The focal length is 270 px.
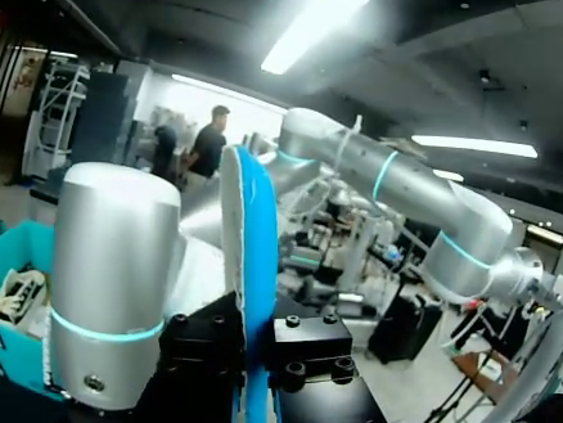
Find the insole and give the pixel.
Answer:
[253,266]

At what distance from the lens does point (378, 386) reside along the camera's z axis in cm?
161.8

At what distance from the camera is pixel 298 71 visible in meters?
3.911

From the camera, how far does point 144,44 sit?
12.300 ft

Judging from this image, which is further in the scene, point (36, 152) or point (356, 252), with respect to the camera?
point (36, 152)

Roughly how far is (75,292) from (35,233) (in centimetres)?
66.3

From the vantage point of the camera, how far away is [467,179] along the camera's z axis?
5382mm

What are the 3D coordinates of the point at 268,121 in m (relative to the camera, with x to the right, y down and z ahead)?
(-0.231, -1.652, 4.814)

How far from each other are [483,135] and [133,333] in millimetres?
4887

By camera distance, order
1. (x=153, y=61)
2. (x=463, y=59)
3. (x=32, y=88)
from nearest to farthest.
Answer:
(x=463, y=59) < (x=32, y=88) < (x=153, y=61)

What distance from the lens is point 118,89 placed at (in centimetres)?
139.4

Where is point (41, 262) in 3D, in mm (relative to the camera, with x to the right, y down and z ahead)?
(-662, 160, 530)

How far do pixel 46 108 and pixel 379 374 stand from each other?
5.037 meters

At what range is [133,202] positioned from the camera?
5.48 inches

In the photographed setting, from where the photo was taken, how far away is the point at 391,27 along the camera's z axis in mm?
2120

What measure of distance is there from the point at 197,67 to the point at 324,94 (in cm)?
239.4

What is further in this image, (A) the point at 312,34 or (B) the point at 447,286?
(A) the point at 312,34

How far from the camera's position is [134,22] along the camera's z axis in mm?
3104
